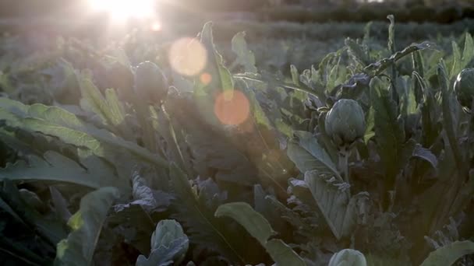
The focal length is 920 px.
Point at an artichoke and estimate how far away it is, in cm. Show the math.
Pixel: (345, 122)
Endpoints: (341, 146), (349, 99)
Size in pixels = sqrt((349 - 341)^2 + (146 - 99)^2) = 48 px
Actual size: about 9.8 cm
Distance = focal length * actual size / size in pixels = 920 * 9.8 / 48 = 187.8 cm
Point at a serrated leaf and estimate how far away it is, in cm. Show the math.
Pixel: (387, 130)
Endpoints: (379, 78), (392, 187)
Size in pixels = sqrt((392 - 379)^2 + (187 - 78)^2) = 110 px
Actual size: about 23.5 cm
Distance = focal length * actual size / size in pixels = 920 * 23.5 / 110 = 196.5 cm
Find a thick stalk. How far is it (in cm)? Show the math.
Pixel: (344, 162)
Endpoints: (343, 146), (347, 183)
Size in pixels = sqrt((347 - 343)^2 + (183 - 146)^2) = 37 px
Actual size: about 7.7 cm
Distance = focal length * actual size / size in pixels = 920 * 7.7 / 37 = 191.5 cm
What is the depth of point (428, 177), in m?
2.05
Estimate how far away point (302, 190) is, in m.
1.84
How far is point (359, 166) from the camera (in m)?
2.03
